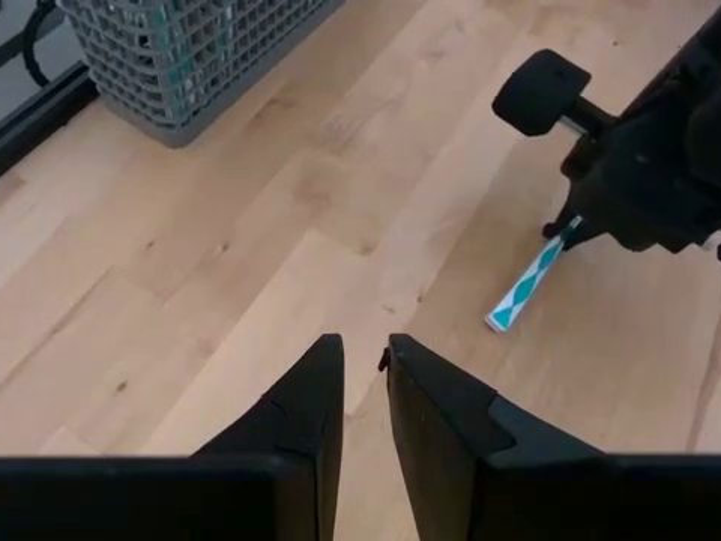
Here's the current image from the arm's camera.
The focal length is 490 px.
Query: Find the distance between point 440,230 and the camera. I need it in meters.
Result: The depth is 0.363 meters.
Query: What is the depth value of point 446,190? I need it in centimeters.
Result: The depth is 38.1 centimeters.
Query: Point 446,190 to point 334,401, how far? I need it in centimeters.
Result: The distance is about 32.4 centimeters.
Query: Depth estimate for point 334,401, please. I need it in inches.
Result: Depth: 2.9 inches.
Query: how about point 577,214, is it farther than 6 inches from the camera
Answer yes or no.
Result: yes
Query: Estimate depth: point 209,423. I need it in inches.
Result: Its depth is about 11.0 inches.
